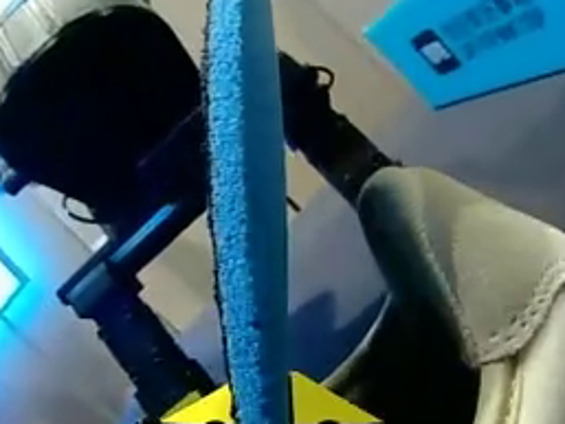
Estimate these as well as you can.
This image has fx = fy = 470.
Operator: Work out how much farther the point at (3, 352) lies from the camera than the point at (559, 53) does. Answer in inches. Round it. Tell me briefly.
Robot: 51 inches, approximately.
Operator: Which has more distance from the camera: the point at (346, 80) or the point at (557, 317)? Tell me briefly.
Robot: Probably the point at (346, 80).
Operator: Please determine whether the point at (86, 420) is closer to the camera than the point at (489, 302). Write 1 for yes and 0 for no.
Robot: 0
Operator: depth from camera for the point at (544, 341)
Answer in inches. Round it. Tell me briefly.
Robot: The point at (544, 341) sits about 3 inches away.
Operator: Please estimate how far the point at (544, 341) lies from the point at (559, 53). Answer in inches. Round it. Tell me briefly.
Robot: 14 inches
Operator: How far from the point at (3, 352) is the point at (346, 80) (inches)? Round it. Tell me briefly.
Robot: The distance is about 71 inches.
